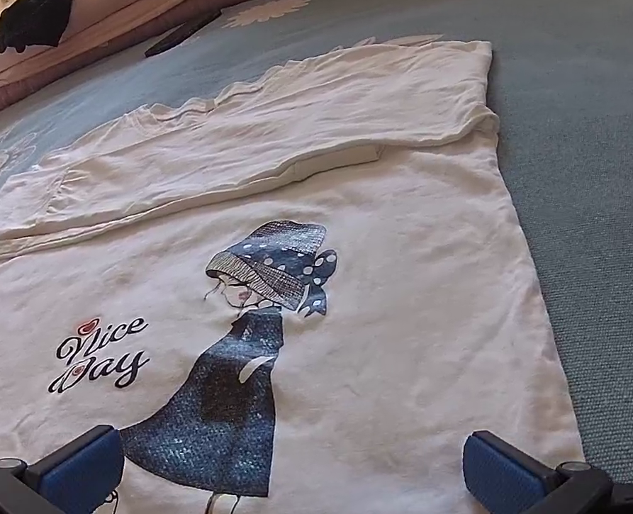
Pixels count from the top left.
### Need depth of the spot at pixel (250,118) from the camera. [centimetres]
Around 40.5 centimetres.

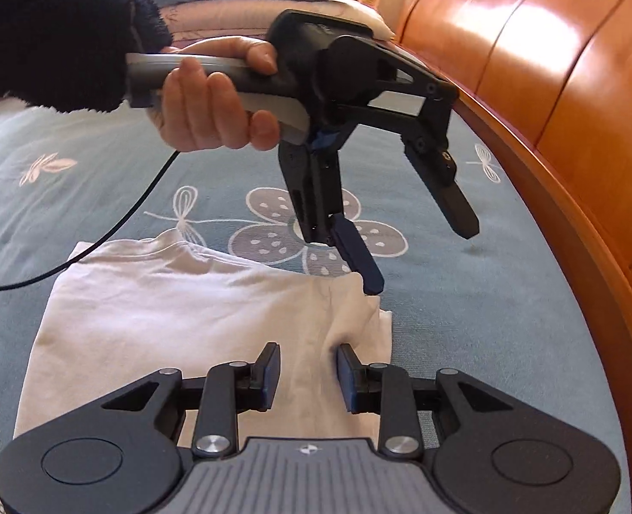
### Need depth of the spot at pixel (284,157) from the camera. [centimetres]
Around 21.5 centimetres.

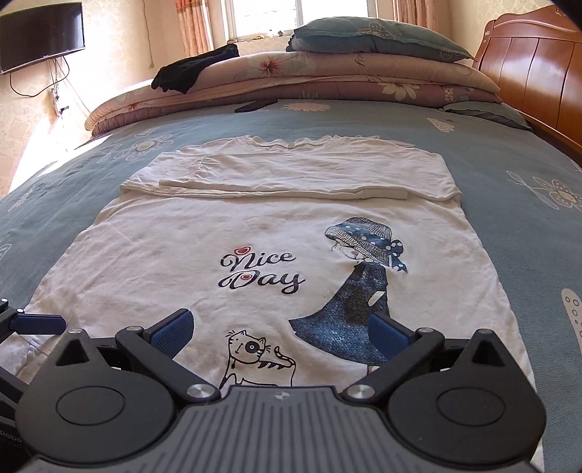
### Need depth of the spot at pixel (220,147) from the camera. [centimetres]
Around 47.6 centimetres.

